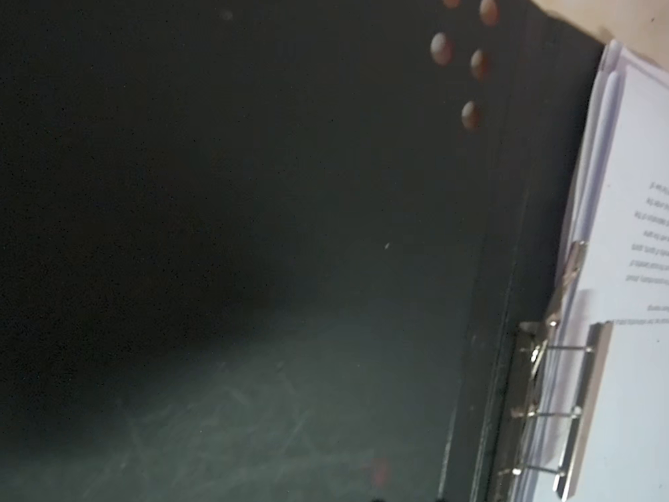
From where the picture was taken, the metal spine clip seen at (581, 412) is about 18.8 centimeters away.
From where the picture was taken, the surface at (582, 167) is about 16.3 centimeters away.
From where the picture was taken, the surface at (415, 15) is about 12.6 centimeters away.
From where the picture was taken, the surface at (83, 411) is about 11.1 centimeters away.
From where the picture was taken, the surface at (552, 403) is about 18.2 centimeters away.
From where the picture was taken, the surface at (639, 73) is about 17.1 centimeters away.
